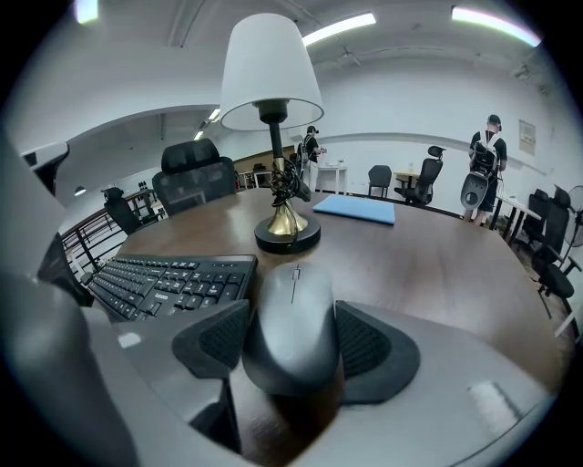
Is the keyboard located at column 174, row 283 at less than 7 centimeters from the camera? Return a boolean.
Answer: False
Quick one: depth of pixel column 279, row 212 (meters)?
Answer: Maybe 0.246 meters.
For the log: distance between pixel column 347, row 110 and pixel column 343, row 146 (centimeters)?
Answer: Straight line: 86.9 centimeters.
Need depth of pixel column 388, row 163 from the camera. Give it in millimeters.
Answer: That's 2538 millimeters.
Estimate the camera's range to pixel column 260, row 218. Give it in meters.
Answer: Somewhere near 0.388 meters.
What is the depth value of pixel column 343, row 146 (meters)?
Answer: 3.014 meters, roughly.
